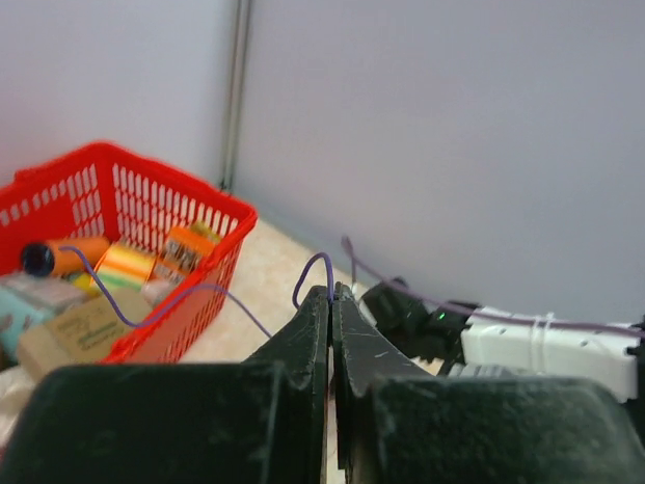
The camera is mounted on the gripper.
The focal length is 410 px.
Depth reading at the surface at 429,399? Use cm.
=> about 3.2 cm
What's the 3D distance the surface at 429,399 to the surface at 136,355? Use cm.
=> about 52.0 cm
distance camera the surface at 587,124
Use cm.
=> about 60.2 cm
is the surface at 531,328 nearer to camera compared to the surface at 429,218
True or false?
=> true
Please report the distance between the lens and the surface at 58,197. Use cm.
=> about 64.6 cm
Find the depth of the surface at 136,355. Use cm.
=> about 48.3 cm
